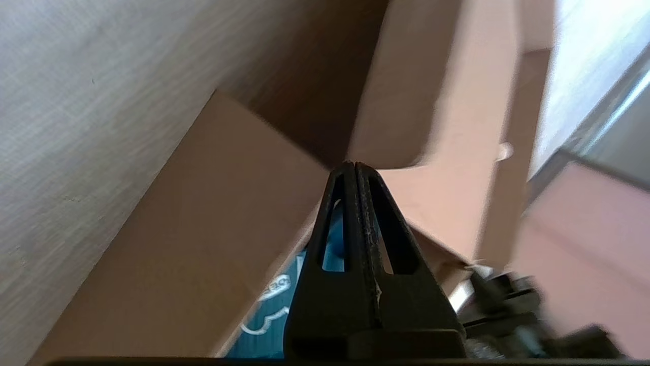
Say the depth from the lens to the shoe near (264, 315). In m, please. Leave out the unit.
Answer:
0.215
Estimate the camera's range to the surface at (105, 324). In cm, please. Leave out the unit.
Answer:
19.1
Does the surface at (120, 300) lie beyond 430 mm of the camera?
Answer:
No.
